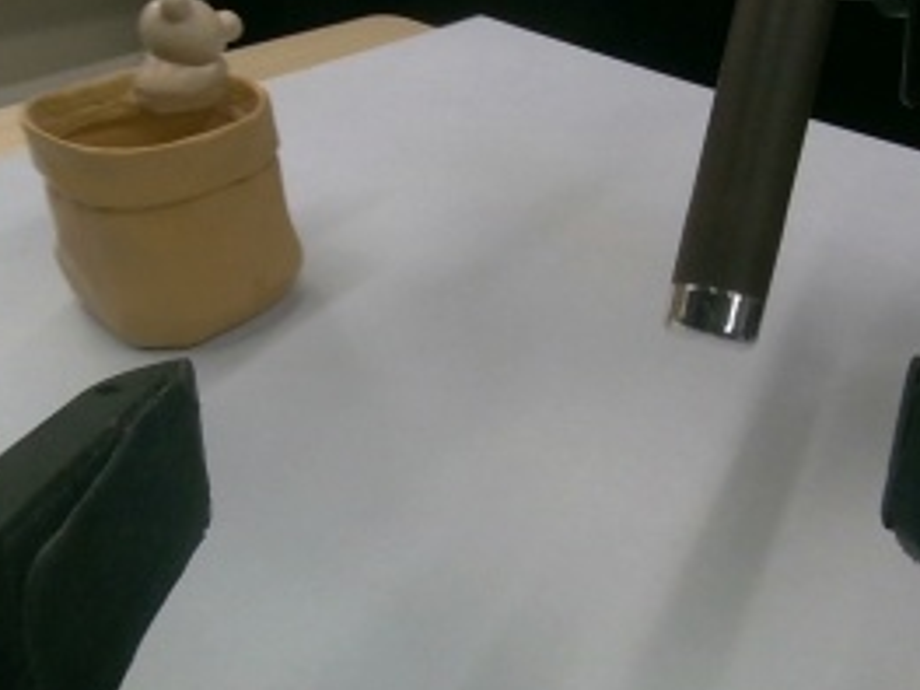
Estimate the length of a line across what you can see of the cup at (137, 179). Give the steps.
Actual size ≈ 7.2 cm
Edges: (50, 203), (276, 142)
Size in the image = sqrt((276 - 50)^2 + (203 - 142)^2) = 234 px
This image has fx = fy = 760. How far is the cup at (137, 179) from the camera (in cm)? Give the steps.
Distance = focal length * actual size / size in the image = 760 * 7.2 / 234 = 23.4 cm
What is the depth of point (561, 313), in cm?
30.7
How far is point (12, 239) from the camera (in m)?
0.309
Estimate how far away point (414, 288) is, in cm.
30.9
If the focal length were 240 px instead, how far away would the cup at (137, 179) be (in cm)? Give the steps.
Distance = focal length * actual size / size in the image = 240 * 7.2 / 234 = 7.4 cm
